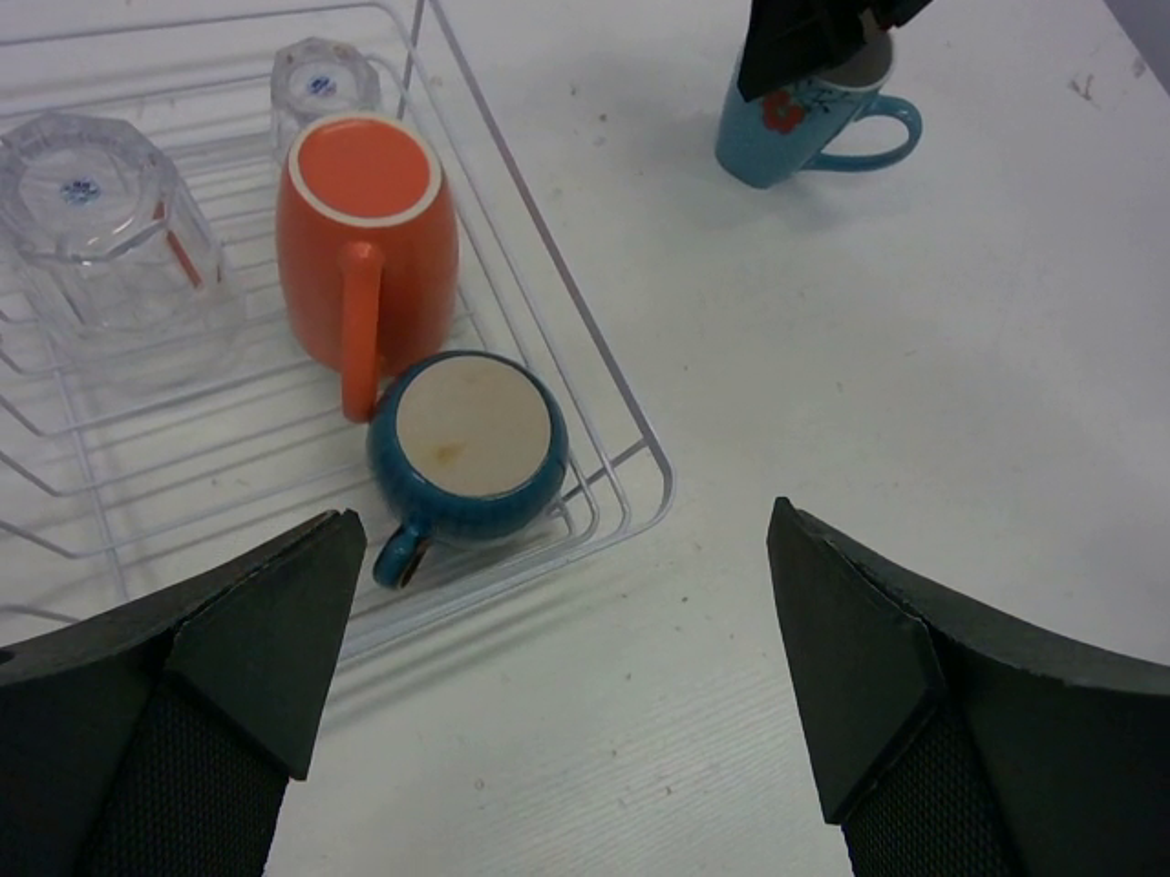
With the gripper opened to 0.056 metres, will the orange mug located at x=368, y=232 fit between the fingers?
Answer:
no
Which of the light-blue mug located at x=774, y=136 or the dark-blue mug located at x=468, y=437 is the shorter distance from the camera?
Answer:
It looks like the dark-blue mug is nearer.
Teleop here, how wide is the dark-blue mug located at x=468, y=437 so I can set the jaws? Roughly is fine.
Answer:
0.08 metres or so.
